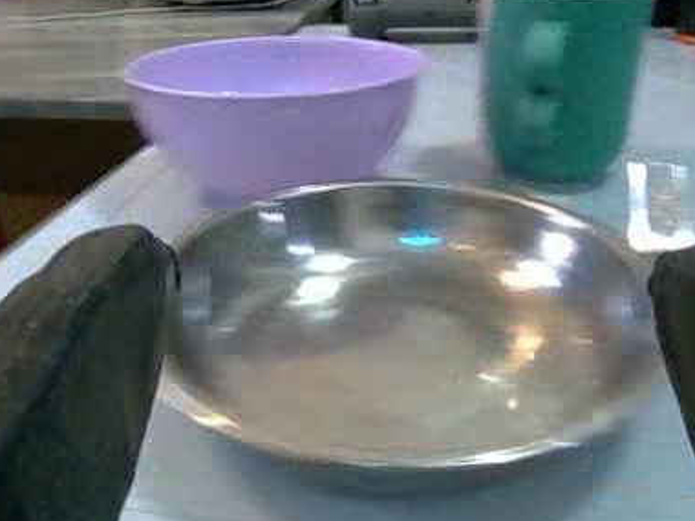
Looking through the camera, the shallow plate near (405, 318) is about 26.3 centimetres away.
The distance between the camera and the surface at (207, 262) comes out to 25.7 centimetres.
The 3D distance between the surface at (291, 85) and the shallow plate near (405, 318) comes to 20.3 centimetres.
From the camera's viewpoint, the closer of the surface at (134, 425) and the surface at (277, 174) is the surface at (134, 425).
